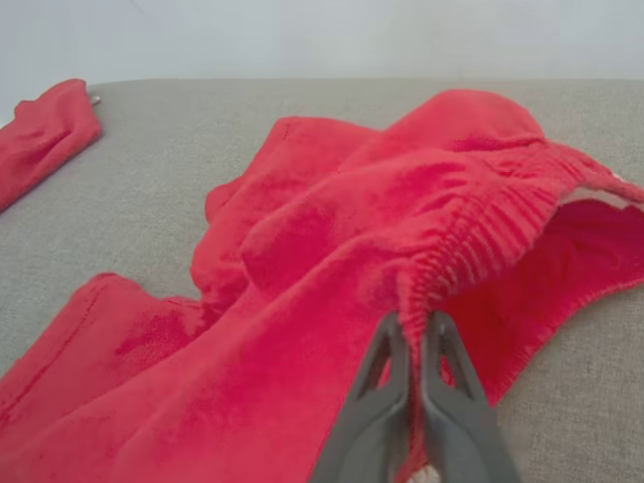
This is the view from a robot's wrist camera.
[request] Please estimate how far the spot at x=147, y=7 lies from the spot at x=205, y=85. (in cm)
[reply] about 30 centimeters
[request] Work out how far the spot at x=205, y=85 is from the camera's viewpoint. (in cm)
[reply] about 49 centimeters
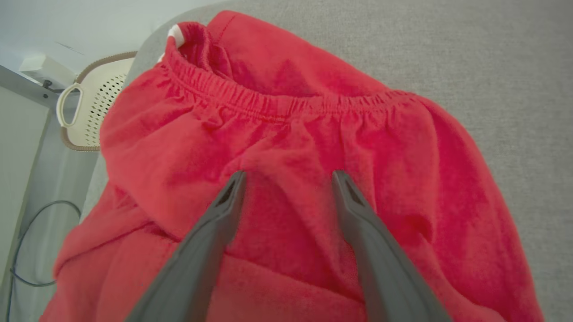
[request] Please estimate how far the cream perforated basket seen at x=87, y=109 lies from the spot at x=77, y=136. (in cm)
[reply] about 7 centimeters
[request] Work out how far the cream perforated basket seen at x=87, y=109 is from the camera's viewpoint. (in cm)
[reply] about 50 centimeters
